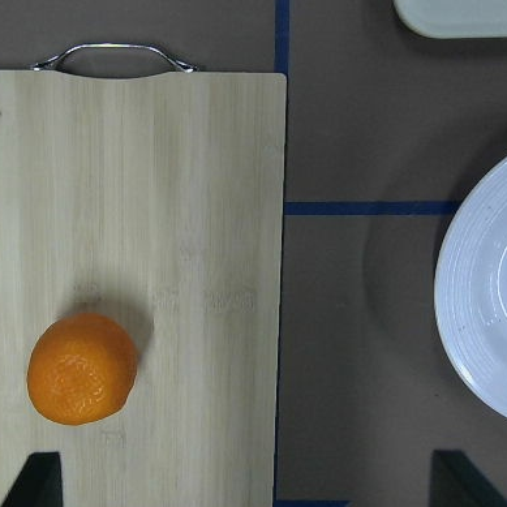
Input: Across, is the orange bigger than 5.6cm?
Output: Yes.
Input: Let me know the depth of the orange. Tell me briefly.
Output: Close to 38.3cm.
